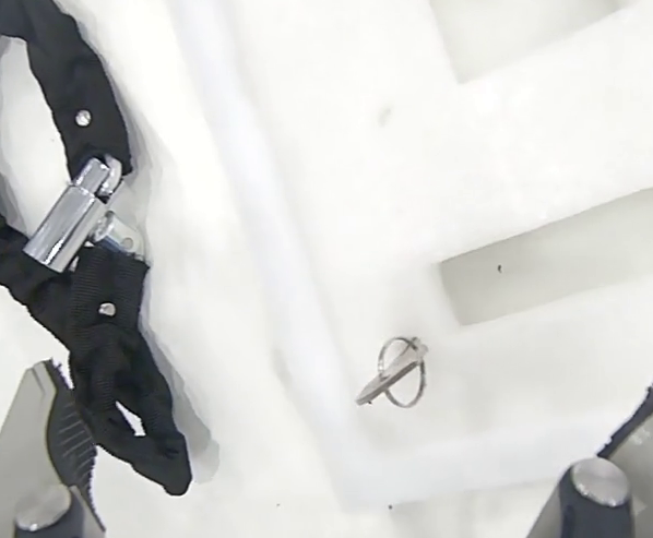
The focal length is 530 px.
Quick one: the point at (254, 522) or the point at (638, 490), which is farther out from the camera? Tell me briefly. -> The point at (254, 522) is deeper.
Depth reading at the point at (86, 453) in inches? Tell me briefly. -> That's 4.2 inches.
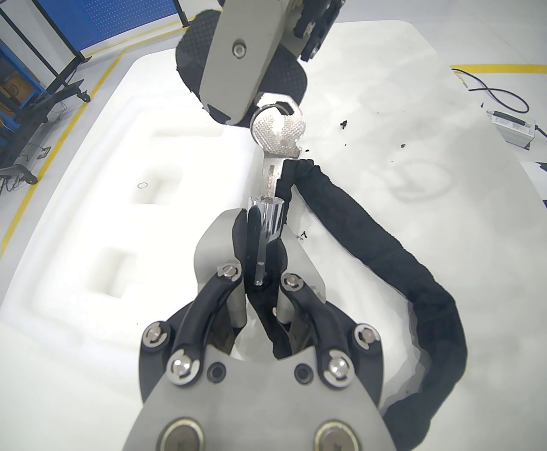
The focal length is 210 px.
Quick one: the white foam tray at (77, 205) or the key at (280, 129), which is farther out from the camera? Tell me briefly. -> The white foam tray is deeper.
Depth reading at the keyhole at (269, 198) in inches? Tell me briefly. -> That's 4.1 inches.
